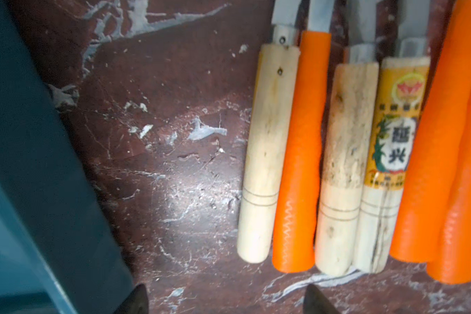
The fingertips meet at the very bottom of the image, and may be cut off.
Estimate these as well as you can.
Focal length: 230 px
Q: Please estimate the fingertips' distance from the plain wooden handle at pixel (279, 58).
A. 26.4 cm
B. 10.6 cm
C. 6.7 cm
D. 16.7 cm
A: B. 10.6 cm
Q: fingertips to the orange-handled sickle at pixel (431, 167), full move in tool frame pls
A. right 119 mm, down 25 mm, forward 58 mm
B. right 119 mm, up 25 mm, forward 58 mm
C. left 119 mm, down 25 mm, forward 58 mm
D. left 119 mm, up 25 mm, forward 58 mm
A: B. right 119 mm, up 25 mm, forward 58 mm
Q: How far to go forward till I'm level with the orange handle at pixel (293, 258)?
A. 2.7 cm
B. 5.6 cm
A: B. 5.6 cm
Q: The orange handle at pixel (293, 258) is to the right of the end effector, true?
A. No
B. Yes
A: B. Yes
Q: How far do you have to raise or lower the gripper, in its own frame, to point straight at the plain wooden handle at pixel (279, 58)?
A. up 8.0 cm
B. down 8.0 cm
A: A. up 8.0 cm
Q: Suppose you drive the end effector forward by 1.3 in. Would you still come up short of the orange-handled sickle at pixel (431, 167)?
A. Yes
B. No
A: A. Yes
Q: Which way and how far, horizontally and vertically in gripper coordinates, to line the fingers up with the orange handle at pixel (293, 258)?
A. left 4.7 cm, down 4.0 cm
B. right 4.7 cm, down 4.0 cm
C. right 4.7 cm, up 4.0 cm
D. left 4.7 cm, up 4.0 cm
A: B. right 4.7 cm, down 4.0 cm
